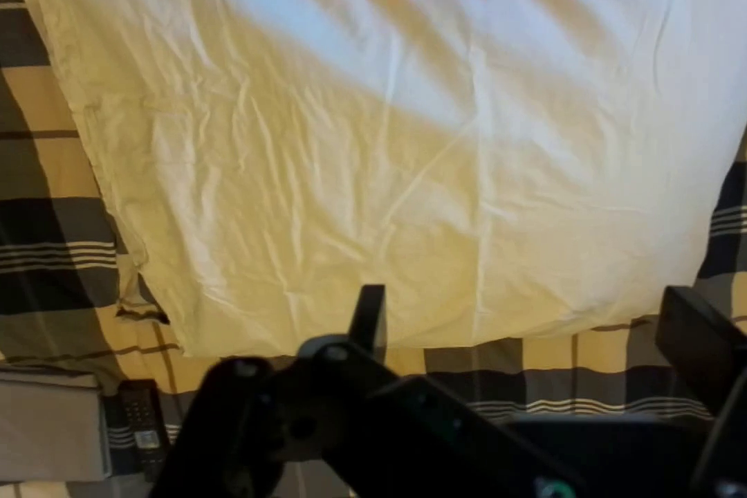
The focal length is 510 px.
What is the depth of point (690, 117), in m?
0.41
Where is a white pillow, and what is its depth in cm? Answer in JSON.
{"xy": [428, 173], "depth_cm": 40.0}
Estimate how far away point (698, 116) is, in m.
0.41
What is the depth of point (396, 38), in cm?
37.3
